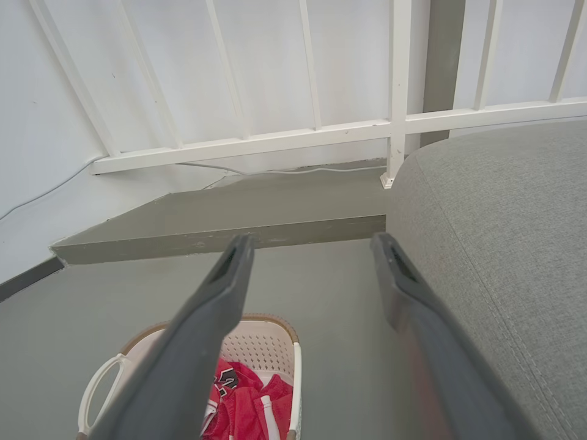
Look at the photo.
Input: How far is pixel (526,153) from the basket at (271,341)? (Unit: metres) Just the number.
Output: 0.442
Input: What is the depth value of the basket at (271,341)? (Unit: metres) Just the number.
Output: 0.485
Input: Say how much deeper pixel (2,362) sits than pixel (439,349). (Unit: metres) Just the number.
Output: 0.595
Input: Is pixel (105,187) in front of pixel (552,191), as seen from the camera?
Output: No.
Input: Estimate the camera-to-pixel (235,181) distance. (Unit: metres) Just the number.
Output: 1.028
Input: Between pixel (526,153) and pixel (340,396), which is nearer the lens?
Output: pixel (526,153)
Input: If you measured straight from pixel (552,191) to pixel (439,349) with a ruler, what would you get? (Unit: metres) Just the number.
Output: 0.317
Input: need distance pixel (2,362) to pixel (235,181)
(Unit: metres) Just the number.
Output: 0.741
